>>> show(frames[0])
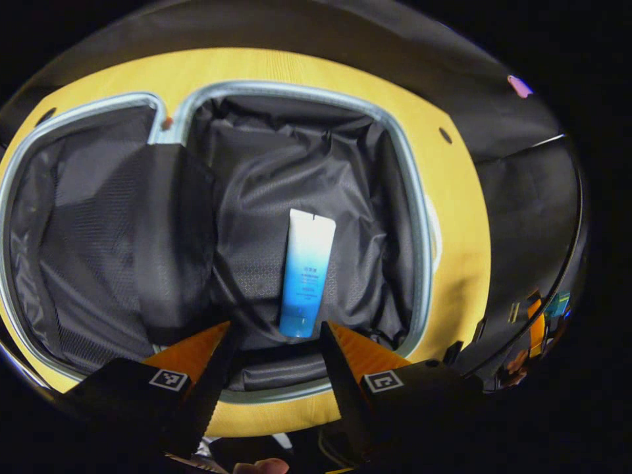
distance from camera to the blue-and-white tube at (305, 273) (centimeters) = 18.1
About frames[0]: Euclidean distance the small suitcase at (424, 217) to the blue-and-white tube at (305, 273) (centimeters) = 12.4
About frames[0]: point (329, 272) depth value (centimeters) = 20.1
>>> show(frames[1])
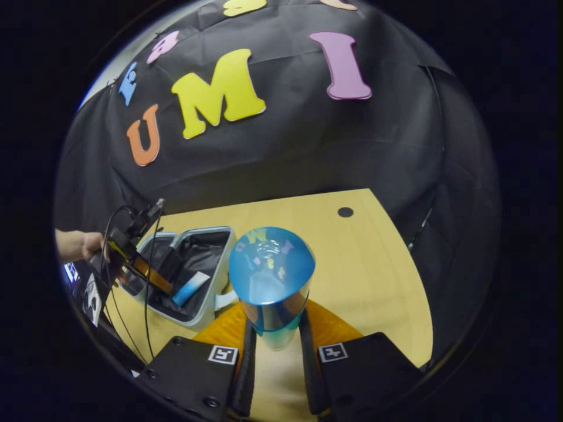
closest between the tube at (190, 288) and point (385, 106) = tube at (190, 288)
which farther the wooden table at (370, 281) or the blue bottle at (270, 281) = wooden table
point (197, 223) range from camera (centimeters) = 80.3
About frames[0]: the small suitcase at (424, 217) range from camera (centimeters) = 17.5
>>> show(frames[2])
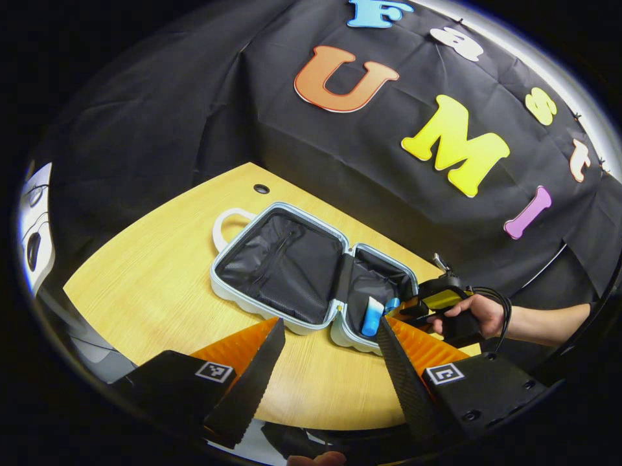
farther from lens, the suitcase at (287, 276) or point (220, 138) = point (220, 138)
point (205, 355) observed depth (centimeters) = 8.3
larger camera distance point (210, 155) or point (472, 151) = point (210, 155)
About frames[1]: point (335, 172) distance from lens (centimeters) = 73.5
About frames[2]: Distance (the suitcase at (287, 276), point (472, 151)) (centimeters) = 71.9
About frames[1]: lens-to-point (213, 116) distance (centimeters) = 64.0
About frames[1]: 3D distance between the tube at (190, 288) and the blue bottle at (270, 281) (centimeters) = 45.5
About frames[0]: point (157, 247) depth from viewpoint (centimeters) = 9.8
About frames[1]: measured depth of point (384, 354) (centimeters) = 5.6
